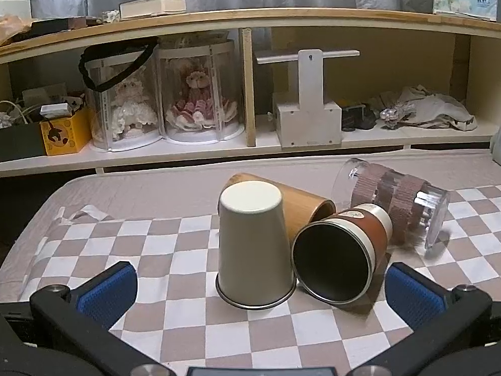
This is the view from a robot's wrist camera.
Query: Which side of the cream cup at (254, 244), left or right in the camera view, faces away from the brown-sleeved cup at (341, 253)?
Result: Left.
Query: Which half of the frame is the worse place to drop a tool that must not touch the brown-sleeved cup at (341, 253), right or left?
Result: Right.
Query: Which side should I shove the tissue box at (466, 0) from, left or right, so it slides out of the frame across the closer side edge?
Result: Left.
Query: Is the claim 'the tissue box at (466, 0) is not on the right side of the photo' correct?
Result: No.
